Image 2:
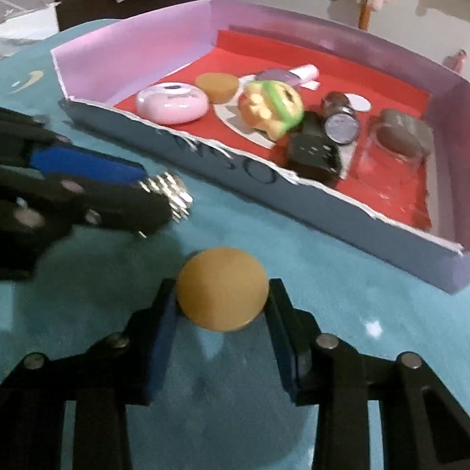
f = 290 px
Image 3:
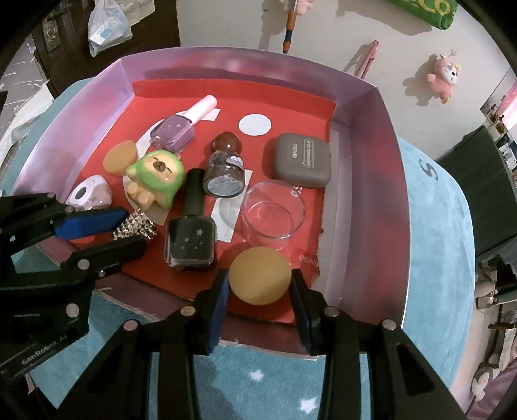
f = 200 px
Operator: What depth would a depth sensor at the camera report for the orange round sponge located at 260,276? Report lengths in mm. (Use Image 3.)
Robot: 113
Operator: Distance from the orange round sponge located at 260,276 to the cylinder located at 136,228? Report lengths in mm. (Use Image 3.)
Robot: 93
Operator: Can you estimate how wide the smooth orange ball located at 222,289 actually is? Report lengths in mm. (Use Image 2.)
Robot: 38
